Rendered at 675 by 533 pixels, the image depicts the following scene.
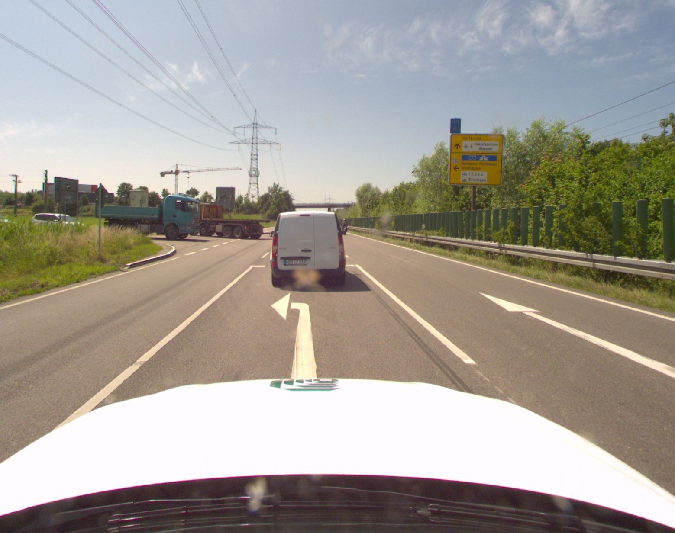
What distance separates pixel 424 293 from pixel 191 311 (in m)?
4.70

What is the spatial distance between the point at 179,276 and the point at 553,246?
10.6 m

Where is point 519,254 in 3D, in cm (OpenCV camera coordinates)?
(549, -44, 1350)

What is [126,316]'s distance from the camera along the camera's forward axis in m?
6.64

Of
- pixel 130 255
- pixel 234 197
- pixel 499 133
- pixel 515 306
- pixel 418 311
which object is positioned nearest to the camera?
pixel 418 311

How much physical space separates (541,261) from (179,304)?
34.3 ft

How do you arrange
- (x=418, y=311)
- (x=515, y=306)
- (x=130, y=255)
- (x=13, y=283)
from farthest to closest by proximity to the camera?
(x=130, y=255), (x=13, y=283), (x=515, y=306), (x=418, y=311)

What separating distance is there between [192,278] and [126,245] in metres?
10.3

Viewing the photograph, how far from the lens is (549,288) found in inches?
384

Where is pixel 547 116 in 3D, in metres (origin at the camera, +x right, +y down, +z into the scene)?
(9.78, -7.06, 20.20)

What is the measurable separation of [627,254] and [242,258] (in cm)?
1242

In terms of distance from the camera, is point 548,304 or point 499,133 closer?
point 548,304

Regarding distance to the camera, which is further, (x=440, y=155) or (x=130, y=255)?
(x=440, y=155)

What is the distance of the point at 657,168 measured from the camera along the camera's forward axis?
41.8 ft

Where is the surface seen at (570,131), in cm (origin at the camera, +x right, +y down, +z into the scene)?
(1165, -679, 2178)

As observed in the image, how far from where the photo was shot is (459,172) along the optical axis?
2086 centimetres

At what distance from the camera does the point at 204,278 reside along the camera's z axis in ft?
36.8

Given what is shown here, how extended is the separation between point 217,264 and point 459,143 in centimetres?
1330

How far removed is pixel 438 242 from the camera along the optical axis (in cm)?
2153

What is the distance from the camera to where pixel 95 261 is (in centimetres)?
1311

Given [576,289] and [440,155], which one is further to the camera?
[440,155]

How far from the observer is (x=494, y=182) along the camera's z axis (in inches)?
825

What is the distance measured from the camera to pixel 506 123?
66.5 feet
